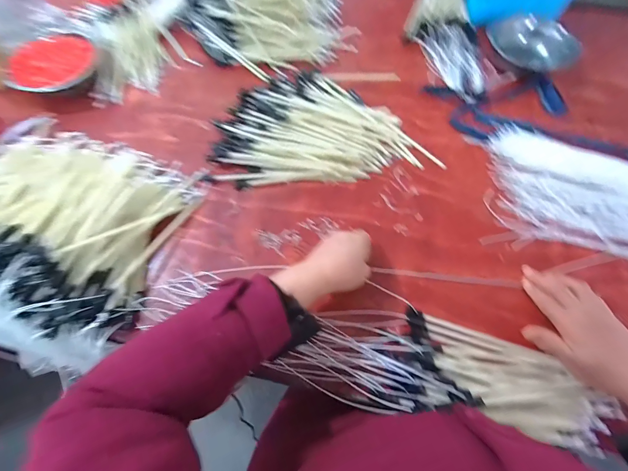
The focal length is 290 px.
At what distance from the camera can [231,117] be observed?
52.6 centimetres

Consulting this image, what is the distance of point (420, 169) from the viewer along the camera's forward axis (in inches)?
19.82

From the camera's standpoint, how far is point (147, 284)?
1.344 feet

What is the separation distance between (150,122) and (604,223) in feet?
2.537

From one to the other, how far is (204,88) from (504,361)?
0.656 m

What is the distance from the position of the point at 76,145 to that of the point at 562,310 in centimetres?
72.7

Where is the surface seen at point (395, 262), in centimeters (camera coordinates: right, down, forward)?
(12.2, 4.0, 43.9)

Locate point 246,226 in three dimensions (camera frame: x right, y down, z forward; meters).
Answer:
(-0.105, -0.015, 0.457)

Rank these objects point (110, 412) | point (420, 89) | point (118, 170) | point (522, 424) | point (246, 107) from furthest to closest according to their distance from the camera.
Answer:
point (420, 89)
point (246, 107)
point (118, 170)
point (522, 424)
point (110, 412)

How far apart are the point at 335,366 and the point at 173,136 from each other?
0.462 meters

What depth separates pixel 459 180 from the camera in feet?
1.620

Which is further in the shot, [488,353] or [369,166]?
[369,166]

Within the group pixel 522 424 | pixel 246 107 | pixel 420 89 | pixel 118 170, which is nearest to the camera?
pixel 522 424

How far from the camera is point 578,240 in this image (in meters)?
0.449

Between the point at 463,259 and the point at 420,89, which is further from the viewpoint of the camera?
the point at 420,89

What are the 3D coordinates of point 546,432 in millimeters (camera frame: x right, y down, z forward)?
(269, 229, 339)

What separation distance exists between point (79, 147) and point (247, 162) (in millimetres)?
254

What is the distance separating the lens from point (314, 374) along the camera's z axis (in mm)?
367

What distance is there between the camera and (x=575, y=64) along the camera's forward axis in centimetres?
58.4

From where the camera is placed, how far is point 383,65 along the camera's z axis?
609mm

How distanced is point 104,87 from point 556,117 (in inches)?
33.90

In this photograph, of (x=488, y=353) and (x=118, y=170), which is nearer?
(x=488, y=353)

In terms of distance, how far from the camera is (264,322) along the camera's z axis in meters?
0.279
